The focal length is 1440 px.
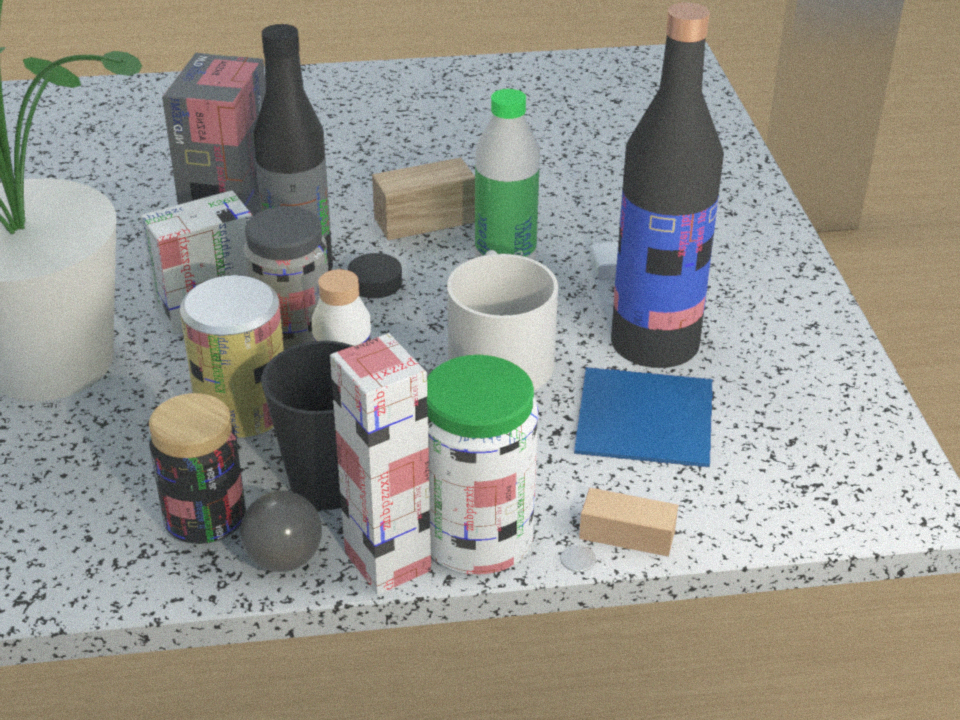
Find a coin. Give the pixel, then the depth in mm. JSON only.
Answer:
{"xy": [578, 558], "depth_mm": 1026}

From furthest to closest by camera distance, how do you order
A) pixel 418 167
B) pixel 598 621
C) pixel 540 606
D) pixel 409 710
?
pixel 598 621 > pixel 409 710 > pixel 418 167 > pixel 540 606

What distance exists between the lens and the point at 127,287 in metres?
1.288

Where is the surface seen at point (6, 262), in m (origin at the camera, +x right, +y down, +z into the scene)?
(-0.357, -0.073, 1.084)

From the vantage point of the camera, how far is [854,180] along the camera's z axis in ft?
8.408

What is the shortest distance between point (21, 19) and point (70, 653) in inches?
104.10

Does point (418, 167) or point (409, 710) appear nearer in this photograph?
point (418, 167)

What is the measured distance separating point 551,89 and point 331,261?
1.347 ft

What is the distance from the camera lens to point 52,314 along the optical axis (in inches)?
43.34

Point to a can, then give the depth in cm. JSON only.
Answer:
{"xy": [233, 346], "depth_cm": 106.7}

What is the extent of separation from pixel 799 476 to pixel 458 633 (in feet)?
2.834

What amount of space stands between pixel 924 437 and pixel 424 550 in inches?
16.42

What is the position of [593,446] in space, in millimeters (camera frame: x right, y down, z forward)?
(88, 67, 1117)

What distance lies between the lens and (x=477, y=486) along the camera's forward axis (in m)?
0.956

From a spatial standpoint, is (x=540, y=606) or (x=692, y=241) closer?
(x=540, y=606)

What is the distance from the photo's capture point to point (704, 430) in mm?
1133

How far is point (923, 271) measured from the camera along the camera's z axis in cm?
253.0

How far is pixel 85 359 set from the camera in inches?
45.47

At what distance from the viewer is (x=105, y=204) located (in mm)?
1149
